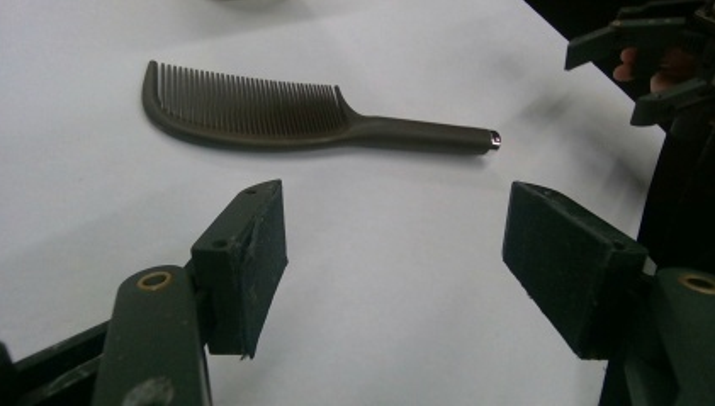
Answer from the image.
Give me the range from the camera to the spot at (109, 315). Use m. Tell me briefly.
In this image, the depth of the spot at (109, 315) is roughly 0.128 m.
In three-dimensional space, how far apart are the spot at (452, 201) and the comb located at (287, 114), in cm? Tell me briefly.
The distance from the spot at (452, 201) to the comb located at (287, 114) is 11.5 cm.
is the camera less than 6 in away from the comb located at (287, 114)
no
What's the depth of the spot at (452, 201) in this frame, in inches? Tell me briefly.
In this image, the depth of the spot at (452, 201) is roughly 9.3 in.
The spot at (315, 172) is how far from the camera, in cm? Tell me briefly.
The estimated depth of the spot at (315, 172) from the camera is 19.9 cm.
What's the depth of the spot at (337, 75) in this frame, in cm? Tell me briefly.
From the viewpoint of this photo, the spot at (337, 75) is 24.9 cm away.
